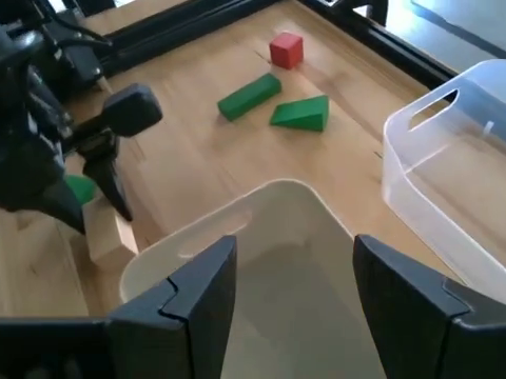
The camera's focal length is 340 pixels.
How far is the white tray @ (271, 211) from my fingertips? Give it in m.
around 0.150 m
